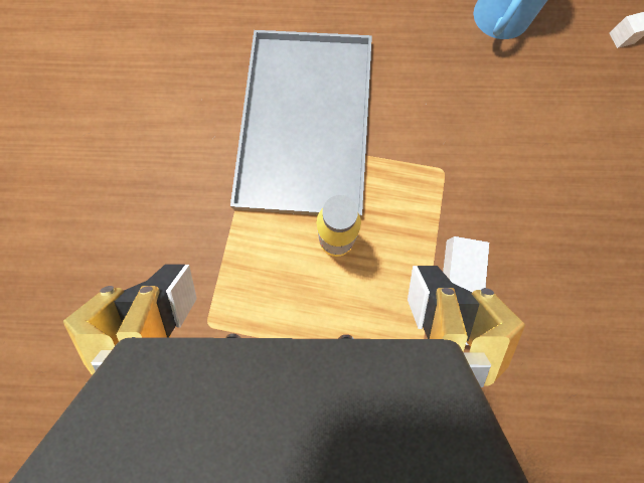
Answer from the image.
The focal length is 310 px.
**Question:** Along the viewing direction, how far away is the tray at pixel [303, 122]? A rough figure will do.
**Answer:** 41 centimeters

**Question:** Along the viewing direction, how far away is the bottle at pixel [339, 221]? A rough figure will do.
**Answer:** 26 centimeters

**Question:** Along the viewing direction, how far away is the cube at pixel [628, 30]? A rough figure will do.
**Answer:** 41 centimeters

**Question:** Along the viewing direction, how far away is the point at [487, 19]? A rough figure will do.
**Answer:** 42 centimeters

**Question:** Along the viewing direction, how far away is the point at [212, 172]? A rough figure will do.
**Answer:** 40 centimeters

